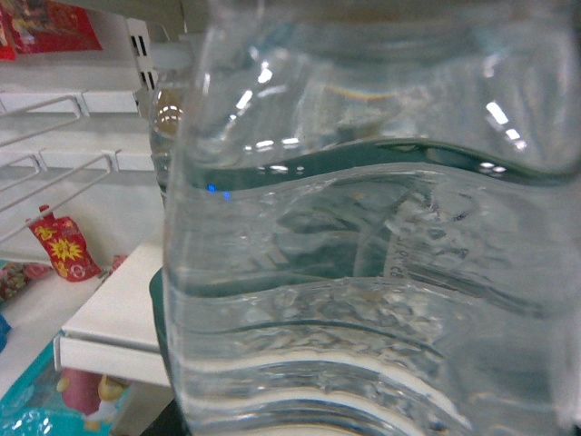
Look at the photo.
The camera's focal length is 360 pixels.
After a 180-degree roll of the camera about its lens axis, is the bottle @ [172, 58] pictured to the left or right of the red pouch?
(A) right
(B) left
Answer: B
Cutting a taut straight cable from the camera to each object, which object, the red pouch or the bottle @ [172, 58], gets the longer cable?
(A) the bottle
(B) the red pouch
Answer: B
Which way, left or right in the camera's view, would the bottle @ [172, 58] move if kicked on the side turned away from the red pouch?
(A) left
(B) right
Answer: A
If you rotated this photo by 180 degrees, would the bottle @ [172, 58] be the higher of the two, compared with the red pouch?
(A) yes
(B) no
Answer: B
